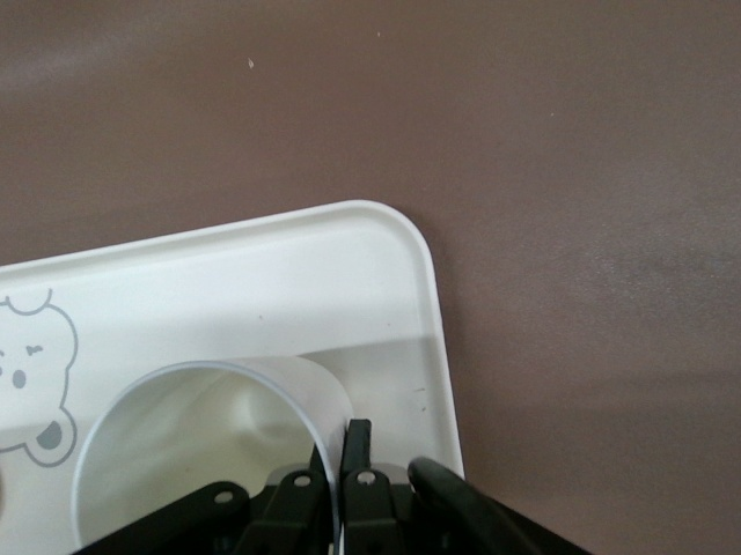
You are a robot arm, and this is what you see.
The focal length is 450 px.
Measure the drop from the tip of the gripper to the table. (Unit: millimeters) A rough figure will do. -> 39
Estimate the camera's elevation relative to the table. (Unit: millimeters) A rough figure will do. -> 202
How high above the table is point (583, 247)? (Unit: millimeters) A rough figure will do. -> 0
